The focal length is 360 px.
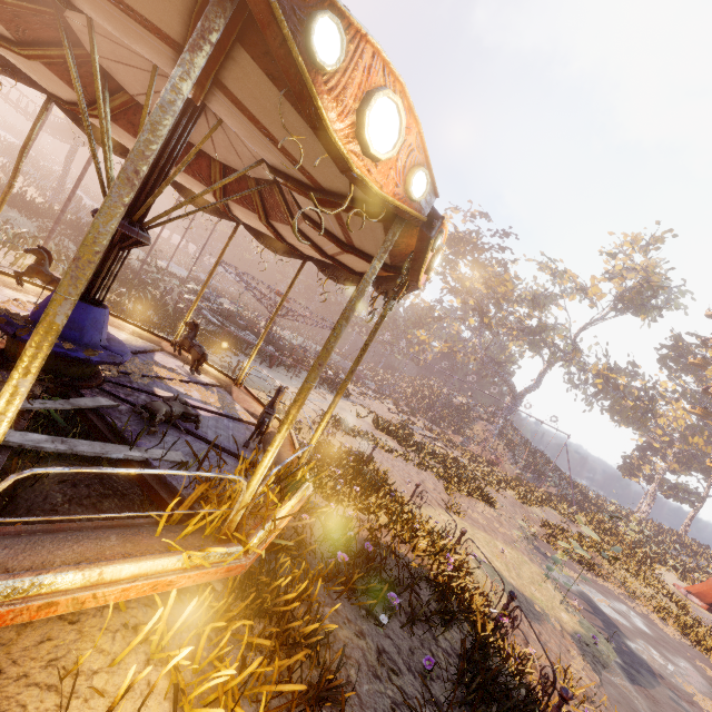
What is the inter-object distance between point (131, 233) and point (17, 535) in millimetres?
3641

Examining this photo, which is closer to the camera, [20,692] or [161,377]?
[20,692]

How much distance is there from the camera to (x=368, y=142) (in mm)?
2264

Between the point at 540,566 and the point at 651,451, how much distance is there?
61.6m

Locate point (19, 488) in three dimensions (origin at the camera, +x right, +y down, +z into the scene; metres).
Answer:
(-2.84, 1.12, 3.00)

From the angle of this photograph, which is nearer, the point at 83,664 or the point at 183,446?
the point at 83,664

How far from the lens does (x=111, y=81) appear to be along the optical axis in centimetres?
519

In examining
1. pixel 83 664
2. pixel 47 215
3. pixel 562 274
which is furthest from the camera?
pixel 562 274

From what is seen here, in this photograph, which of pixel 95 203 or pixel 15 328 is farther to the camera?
pixel 95 203

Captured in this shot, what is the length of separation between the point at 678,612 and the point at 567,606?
11.5 m

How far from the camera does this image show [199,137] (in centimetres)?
580

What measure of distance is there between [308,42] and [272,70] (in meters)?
0.53

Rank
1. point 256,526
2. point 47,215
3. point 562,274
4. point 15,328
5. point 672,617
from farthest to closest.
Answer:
1. point 562,274
2. point 47,215
3. point 672,617
4. point 15,328
5. point 256,526

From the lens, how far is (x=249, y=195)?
648 centimetres

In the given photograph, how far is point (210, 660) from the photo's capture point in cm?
278

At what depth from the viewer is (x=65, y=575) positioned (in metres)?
2.18

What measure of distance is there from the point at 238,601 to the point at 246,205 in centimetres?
625

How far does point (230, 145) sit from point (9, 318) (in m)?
3.83

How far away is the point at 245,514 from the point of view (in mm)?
3391

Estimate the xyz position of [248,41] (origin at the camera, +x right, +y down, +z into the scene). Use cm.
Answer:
(-63, -185, 210)

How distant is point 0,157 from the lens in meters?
28.9

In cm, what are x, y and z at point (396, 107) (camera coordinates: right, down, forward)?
(27, -163, 233)

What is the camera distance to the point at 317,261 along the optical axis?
27.0 feet
